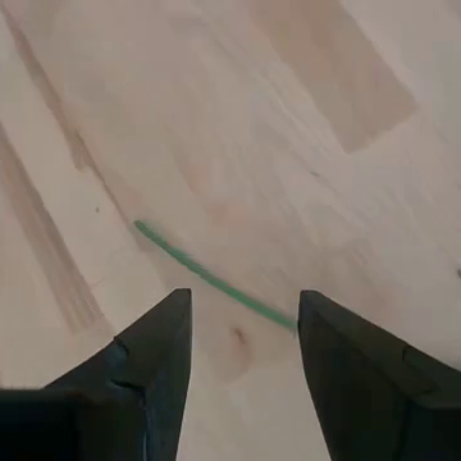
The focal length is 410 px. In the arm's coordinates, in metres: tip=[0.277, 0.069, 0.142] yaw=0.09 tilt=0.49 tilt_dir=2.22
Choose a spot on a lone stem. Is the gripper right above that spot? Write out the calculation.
Lone stem: pixel (214, 277)
Going straight down, the gripper lands at: (293, 275)
Gap right in the image ≈ -0.049 m
Gap up in the image ≈ -0.002 m
Image right, in the arm's axes = (cos(yaw), sin(yaw)) = (cos(0.09), sin(0.09)) = (0.996, 0.090)
Image up, in the arm's axes = (-sin(yaw), cos(yaw)) = (-0.090, 0.996)
Move = gap right × image right + gap up × image up = -0.049 × (0.996, 0.090) + (-0.002) × (-0.090, 0.996) = (-0.049, -0.006) m
Goal = tip + move = (0.277, 0.069) + (-0.049, -0.006) = (0.228, 0.063) m
Distance to move = √((-0.049)² + (-0.006)²) = 0.049 m
Lined up (within 0.02 m)? 0.049 ≥ 0.02, so no
